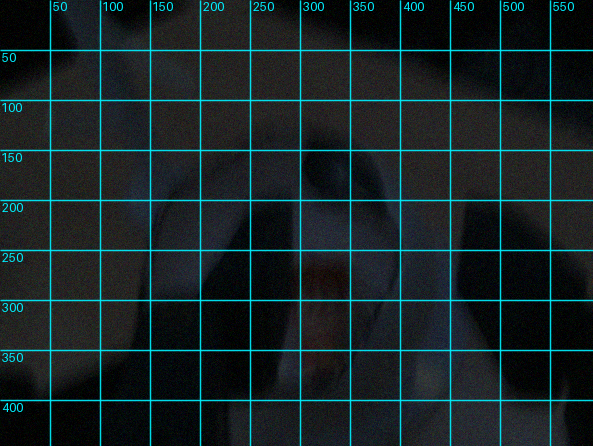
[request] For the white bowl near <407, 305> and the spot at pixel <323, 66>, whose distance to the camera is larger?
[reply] The spot at pixel <323, 66>.
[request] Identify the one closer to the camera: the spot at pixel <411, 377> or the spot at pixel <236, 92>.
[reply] The spot at pixel <411, 377>.
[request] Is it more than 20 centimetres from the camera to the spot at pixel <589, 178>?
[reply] Yes.
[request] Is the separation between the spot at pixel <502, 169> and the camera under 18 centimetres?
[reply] No.
